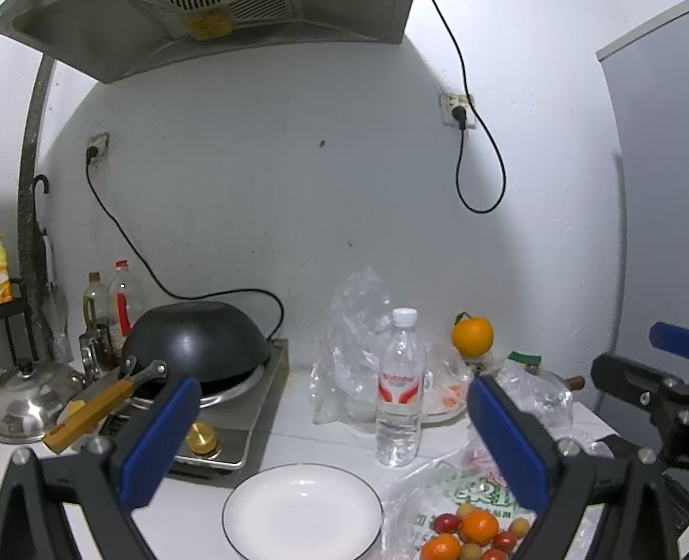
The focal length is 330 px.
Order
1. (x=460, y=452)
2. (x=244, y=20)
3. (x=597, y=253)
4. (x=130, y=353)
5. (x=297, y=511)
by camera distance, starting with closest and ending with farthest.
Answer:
(x=297, y=511), (x=460, y=452), (x=130, y=353), (x=244, y=20), (x=597, y=253)

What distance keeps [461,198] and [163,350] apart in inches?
26.59

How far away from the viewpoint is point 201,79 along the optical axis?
0.67 meters

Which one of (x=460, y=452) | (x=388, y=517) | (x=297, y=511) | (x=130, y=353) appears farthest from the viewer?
(x=130, y=353)

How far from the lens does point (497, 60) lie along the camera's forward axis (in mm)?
658

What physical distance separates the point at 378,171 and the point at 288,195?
21.2 centimetres

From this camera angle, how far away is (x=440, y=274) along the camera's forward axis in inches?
28.97

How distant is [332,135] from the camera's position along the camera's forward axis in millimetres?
695

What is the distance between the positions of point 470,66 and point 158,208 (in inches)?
35.04

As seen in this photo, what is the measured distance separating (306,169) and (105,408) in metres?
0.62

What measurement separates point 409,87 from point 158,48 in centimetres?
69.3

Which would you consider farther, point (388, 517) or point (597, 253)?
point (597, 253)

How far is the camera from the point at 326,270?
736 mm

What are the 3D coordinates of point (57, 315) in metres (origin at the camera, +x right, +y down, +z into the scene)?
(-0.894, 0.106, 0.709)

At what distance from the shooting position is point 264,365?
581 millimetres

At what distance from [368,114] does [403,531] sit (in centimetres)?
78.1

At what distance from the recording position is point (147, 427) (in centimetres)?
7.2

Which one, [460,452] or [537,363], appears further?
[537,363]

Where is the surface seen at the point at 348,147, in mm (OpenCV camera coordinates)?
(12, -303, 699)

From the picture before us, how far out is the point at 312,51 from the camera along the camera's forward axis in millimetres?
665

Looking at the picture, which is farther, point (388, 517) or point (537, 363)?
point (537, 363)

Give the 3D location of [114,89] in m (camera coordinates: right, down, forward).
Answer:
(-0.687, -0.588, 0.665)

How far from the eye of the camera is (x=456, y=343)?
66.5cm
